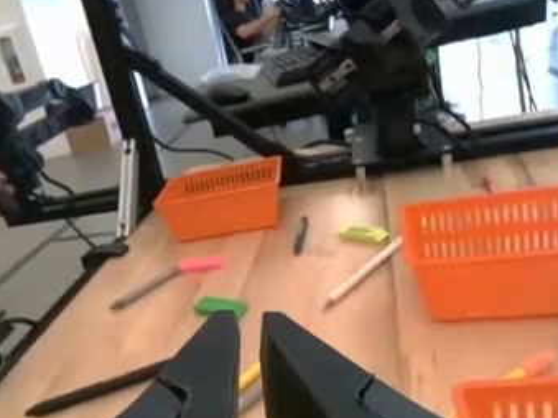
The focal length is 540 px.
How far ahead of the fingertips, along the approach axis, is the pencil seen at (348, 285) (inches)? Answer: 12.9 in
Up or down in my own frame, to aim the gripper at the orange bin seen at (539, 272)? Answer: down
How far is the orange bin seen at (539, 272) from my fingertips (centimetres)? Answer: 31.7 cm
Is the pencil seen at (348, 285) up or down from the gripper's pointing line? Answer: down
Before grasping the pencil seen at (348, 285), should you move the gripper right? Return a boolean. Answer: true
